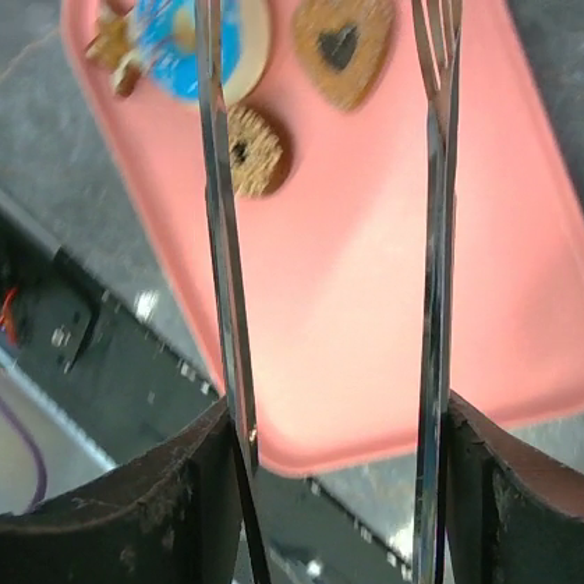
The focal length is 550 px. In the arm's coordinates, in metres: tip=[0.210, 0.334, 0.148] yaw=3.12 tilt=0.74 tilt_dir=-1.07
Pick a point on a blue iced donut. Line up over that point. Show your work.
Blue iced donut: pixel (163, 21)
Spot straight below the gripper: (456, 306)
Error right in the image ≈ -0.138 m
Error up in the image ≈ 0.135 m
Image right, in the arm's axes = (cos(yaw), sin(yaw)) = (cos(3.12), sin(3.12)) = (-1.000, 0.022)
Image up, in the arm's axes = (-sin(yaw), cos(yaw)) = (-0.022, -1.000)
Move = error right × image right + error up × image up = -0.138 × (-1.000, 0.022) + 0.135 × (-0.022, -1.000) = (0.135, -0.138) m
Goal = tip + move = (0.210, 0.334) + (0.135, -0.138) = (0.345, 0.196) m
Length of the move = √(0.135² + (-0.138)²) = 0.193 m
Lined up to begin with (within 0.02 m)? 0.193 ≥ 0.02, so no
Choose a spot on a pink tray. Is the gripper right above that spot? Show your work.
Pink tray: pixel (333, 247)
Spot straight below the gripper: (456, 306)
Error right in the image ≈ -0.066 m
Error up in the image ≈ 0.028 m
Image right, in the arm's axes = (cos(yaw), sin(yaw)) = (cos(3.12), sin(3.12)) = (-1.000, 0.022)
Image up, in the arm's axes = (-sin(yaw), cos(yaw)) = (-0.022, -1.000)
Move = error right × image right + error up × image up = -0.066 × (-1.000, 0.022) + 0.028 × (-0.022, -1.000) = (0.065, -0.029) m
Goal = tip + move = (0.210, 0.334) + (0.065, -0.029) = (0.275, 0.305) m
Length of the move = √(0.065² + (-0.029)²) = 0.071 m
Lined up (within 0.02 m)? 0.071 ≥ 0.02, so no
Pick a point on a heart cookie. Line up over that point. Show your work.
Heart cookie: pixel (340, 35)
Spot straight below the gripper: (456, 306)
Error right in the image ≈ -0.054 m
Error up in the image ≈ 0.124 m
Image right, in the arm's axes = (cos(yaw), sin(yaw)) = (cos(3.12), sin(3.12)) = (-1.000, 0.022)
Image up, in the arm's axes = (-sin(yaw), cos(yaw)) = (-0.022, -1.000)
Move = error right × image right + error up × image up = -0.054 × (-1.000, 0.022) + 0.124 × (-0.022, -1.000) = (0.051, -0.125) m
Goal = tip + move = (0.210, 0.334) + (0.051, -0.125) = (0.261, 0.209) m
Length of the move = √(0.051² + (-0.125)²) = 0.135 m
Lined up to begin with (within 0.02 m)? 0.135 ≥ 0.02, so no
